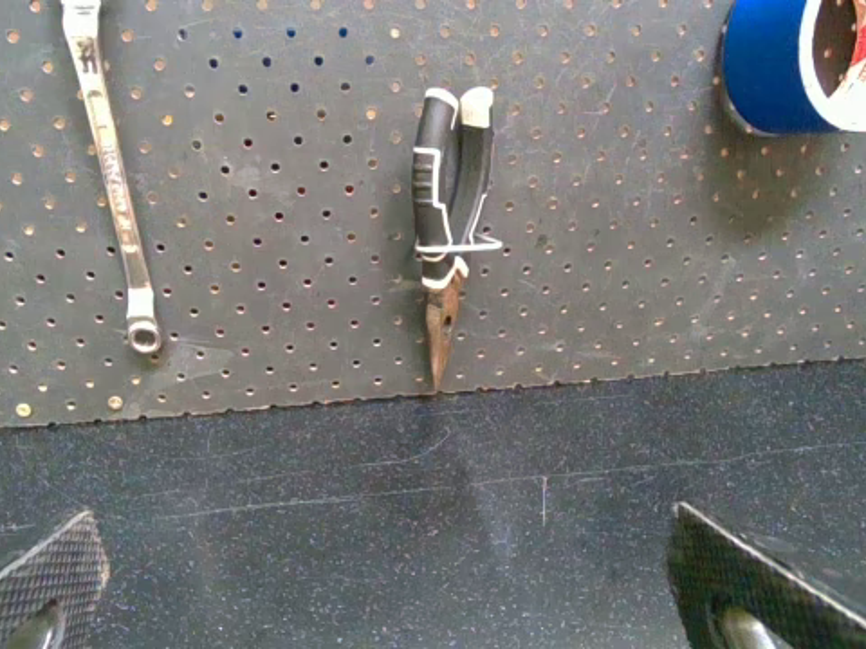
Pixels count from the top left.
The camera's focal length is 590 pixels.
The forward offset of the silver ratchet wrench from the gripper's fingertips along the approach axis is 0.205 meters.
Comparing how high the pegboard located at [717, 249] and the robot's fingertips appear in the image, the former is higher.
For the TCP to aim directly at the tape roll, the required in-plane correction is 0.243 meters to the right and 0.060 meters up.
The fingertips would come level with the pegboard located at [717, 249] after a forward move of 0.286 meters.
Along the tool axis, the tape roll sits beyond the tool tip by 0.303 meters.
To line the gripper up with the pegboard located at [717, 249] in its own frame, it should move 0.196 meters to the right and 0.045 meters down.
